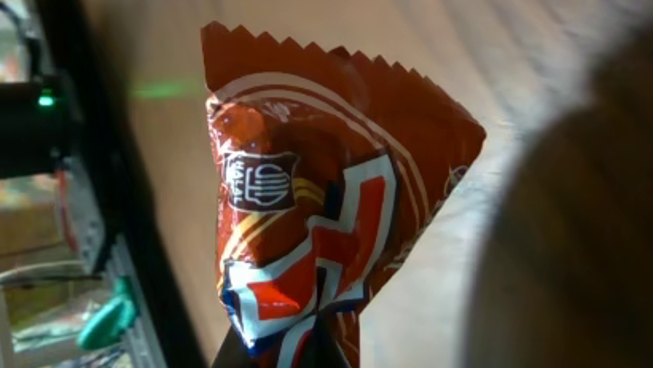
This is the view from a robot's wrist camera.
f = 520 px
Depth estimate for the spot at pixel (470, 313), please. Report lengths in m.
Close to 0.130 m.
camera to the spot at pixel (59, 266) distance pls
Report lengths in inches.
I'd estimate 56.8 in.
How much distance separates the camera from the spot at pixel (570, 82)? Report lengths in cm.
That's 10.4 cm.
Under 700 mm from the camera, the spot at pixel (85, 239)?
yes
